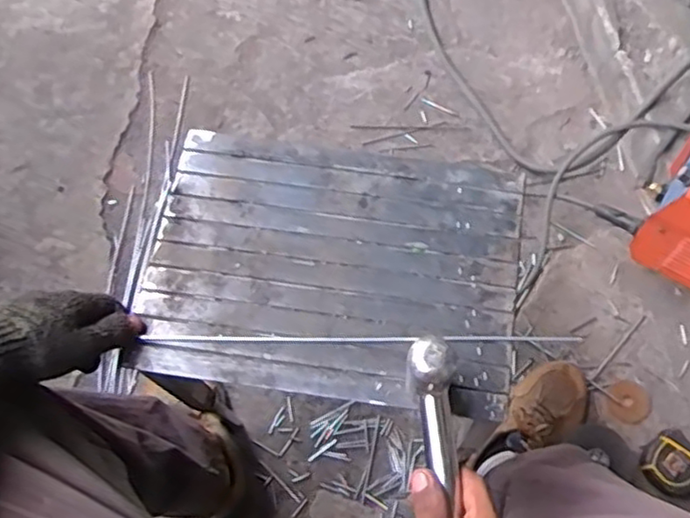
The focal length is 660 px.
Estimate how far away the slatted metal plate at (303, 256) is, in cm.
62.7
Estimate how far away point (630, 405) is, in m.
0.972
